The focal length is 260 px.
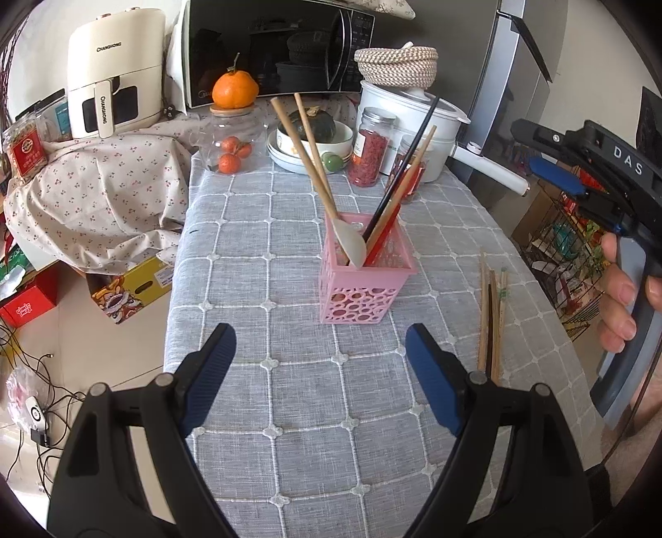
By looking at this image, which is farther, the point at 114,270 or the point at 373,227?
the point at 114,270

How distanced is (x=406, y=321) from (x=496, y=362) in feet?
0.454

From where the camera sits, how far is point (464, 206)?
1.559ft

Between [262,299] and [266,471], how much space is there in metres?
0.186

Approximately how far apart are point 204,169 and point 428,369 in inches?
19.55

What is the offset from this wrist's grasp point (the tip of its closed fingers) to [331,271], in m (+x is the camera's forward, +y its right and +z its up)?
(0.078, 0.010, 0.026)

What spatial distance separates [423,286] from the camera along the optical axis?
325 millimetres

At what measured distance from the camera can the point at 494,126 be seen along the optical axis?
0.484 metres

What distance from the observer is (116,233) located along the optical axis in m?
0.431

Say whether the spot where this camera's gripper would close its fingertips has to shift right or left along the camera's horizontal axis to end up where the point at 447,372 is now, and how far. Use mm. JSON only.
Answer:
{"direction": "right", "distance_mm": 44}

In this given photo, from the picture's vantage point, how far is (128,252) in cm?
46.9

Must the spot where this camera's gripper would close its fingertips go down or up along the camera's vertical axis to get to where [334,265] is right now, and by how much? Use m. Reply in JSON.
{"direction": "up", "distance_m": 0.031}

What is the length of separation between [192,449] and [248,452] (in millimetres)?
53

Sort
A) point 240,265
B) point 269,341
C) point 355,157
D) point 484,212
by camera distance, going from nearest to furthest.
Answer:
1. point 269,341
2. point 240,265
3. point 355,157
4. point 484,212

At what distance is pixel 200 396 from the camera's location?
2.77 inches

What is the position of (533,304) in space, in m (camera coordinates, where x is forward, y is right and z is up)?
(0.318, 0.367, -0.076)

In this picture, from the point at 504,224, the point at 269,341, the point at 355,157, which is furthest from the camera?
the point at 504,224

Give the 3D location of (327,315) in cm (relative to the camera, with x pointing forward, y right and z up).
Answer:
(25.8, 0.8, -5.6)

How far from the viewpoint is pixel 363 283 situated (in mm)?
219

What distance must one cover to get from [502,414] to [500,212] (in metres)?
1.438

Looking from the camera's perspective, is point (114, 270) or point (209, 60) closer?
point (209, 60)

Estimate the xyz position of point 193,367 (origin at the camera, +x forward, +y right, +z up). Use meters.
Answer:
(0.075, -0.043, -0.037)

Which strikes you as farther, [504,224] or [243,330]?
[504,224]

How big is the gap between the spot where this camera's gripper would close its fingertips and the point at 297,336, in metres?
0.139

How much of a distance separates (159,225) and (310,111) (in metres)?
0.429

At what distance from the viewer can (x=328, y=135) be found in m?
0.432

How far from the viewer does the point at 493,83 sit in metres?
0.406
